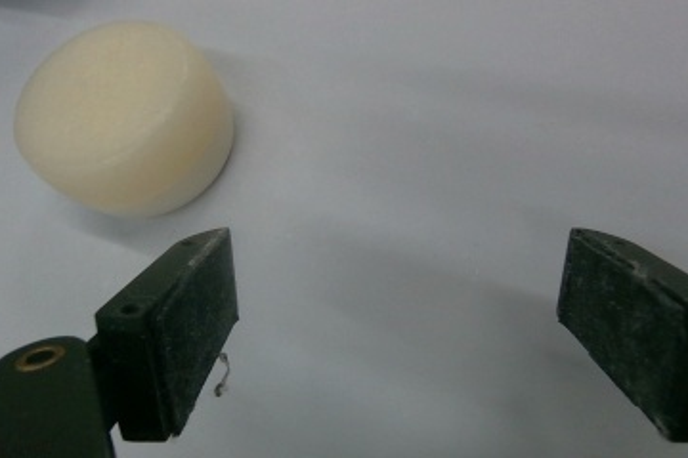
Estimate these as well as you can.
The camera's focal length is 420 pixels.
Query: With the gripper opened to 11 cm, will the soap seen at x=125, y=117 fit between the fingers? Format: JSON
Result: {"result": true}
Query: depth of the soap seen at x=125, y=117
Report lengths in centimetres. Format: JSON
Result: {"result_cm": 12.5}
